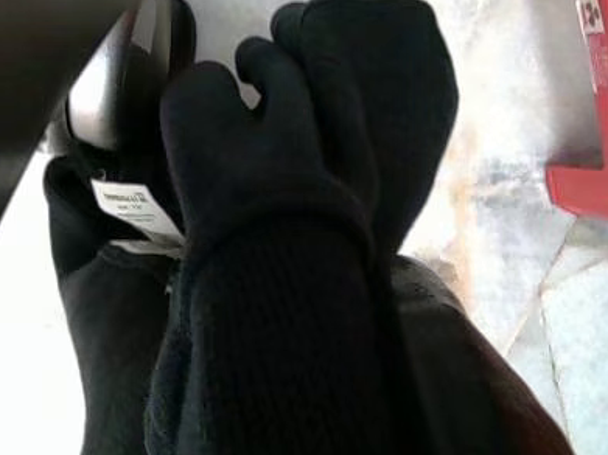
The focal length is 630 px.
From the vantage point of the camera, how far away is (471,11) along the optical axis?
0.592 m

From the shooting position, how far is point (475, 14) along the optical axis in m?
0.593

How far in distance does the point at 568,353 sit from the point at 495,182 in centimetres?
22.5

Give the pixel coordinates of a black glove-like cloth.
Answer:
[321, 159]

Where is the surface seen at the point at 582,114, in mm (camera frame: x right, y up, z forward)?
(267, 110, 634)

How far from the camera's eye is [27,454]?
727 millimetres

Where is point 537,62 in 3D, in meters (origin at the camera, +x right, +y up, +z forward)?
(0.218, 0.156, 0.613)

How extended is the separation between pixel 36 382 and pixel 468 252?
494 mm

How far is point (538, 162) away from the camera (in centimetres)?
64.5

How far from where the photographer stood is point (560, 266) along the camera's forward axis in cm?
68.7

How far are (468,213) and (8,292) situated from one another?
1.589 ft

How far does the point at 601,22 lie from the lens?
19.06 inches

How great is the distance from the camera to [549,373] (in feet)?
2.424

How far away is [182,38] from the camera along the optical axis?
0.541 m

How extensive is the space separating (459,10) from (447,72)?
19.22 inches
